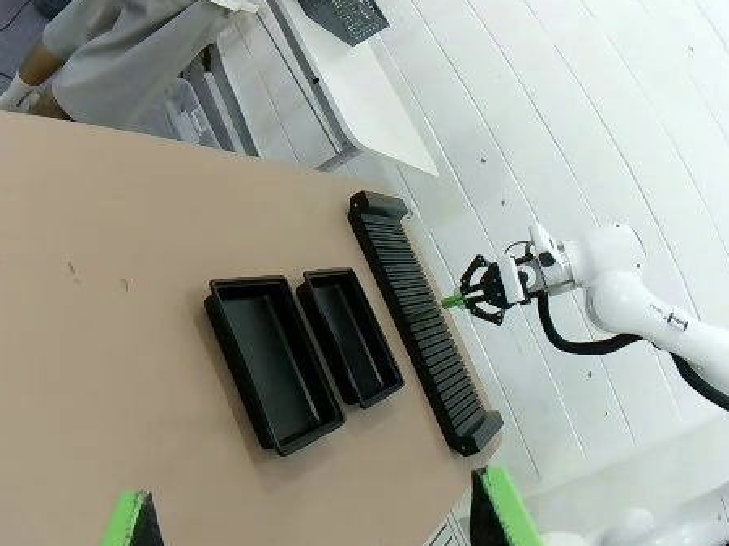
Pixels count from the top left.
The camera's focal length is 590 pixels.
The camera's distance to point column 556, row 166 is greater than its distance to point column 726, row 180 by 0.28 meters.
